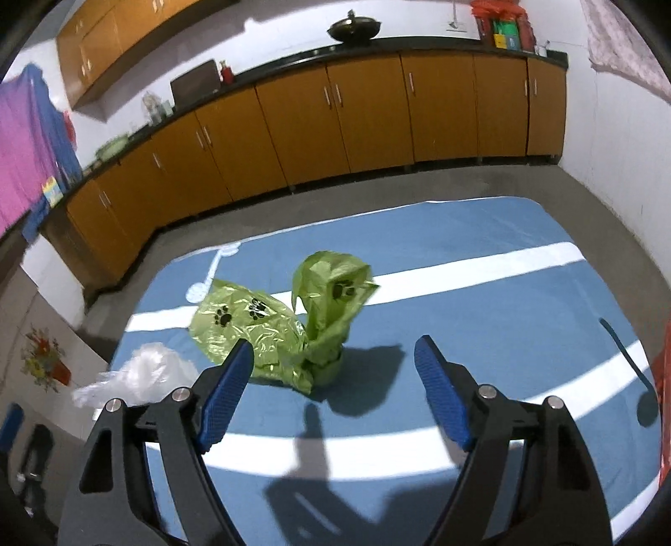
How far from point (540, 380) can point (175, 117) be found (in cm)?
173.9

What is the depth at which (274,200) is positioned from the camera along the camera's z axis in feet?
5.048

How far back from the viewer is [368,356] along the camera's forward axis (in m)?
0.179

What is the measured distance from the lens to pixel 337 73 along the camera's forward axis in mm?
995

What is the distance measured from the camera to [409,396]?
150 mm

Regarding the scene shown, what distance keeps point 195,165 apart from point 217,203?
0.997 ft

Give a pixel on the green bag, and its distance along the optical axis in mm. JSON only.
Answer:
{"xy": [285, 326], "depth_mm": 185}

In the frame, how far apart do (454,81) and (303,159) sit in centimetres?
95.7

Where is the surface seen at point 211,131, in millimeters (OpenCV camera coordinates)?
(-700, -803, 1180)

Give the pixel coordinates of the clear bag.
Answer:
[139, 378]

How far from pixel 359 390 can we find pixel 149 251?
2.008m

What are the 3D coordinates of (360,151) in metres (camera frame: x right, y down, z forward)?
(0.135, -0.669, 1.309)

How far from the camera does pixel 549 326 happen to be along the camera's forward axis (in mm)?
148

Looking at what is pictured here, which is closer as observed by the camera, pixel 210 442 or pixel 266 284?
pixel 210 442

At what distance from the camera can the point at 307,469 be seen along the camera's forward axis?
0.128m

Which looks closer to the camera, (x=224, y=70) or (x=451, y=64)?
(x=451, y=64)

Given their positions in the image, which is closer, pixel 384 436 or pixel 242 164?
pixel 384 436

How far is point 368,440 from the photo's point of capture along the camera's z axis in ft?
0.445

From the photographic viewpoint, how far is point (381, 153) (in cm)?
131.7
